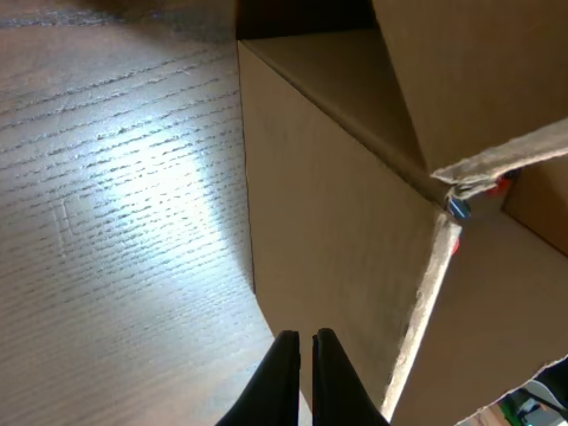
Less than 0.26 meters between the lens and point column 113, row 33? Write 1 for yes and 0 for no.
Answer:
1
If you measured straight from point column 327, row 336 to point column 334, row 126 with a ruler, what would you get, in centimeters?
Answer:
4.8 centimeters
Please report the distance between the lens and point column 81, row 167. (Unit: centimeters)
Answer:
13.1 centimeters
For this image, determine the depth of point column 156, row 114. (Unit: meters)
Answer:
0.131 meters
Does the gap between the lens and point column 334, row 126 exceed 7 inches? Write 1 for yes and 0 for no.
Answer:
0
